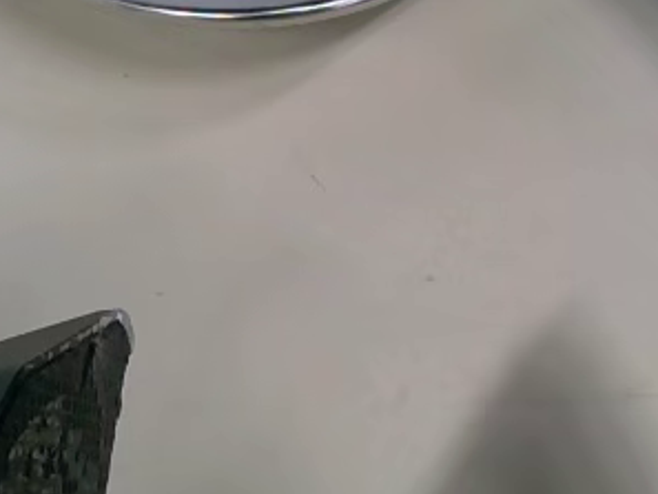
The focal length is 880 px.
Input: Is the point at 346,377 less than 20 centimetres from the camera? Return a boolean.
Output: True
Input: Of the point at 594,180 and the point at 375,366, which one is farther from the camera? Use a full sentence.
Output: Checking the point at 375,366 against the point at 594,180, the farther from the camera turns out to be the point at 594,180.
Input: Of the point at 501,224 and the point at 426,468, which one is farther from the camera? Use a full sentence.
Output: Out of the point at 426,468 and the point at 501,224, the one further from the camera is the point at 501,224.
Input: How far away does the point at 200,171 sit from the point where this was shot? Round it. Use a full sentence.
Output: The depth of the point at 200,171 is 15 centimetres.
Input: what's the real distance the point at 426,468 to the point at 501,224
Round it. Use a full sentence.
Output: Between the point at 426,468 and the point at 501,224, the distance is 5 centimetres.
